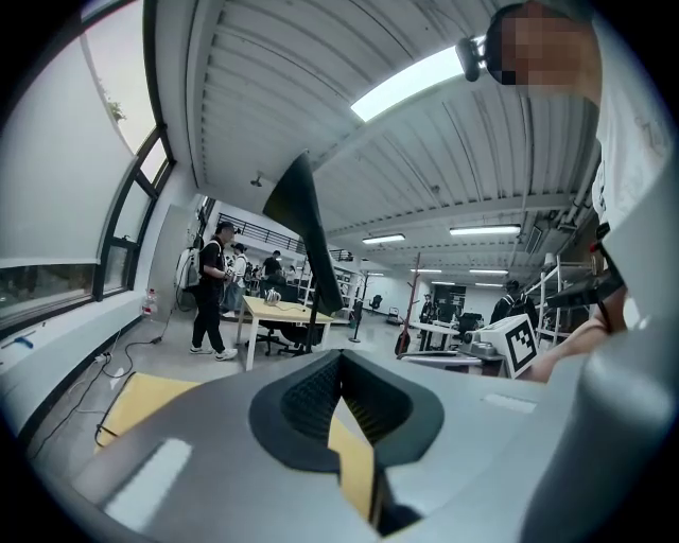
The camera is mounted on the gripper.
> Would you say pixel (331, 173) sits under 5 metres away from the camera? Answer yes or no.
yes
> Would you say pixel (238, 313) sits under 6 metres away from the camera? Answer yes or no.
yes
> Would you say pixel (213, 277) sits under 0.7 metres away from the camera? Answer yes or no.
no
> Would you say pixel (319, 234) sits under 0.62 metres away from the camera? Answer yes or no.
yes
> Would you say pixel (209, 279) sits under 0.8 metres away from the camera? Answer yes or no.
no
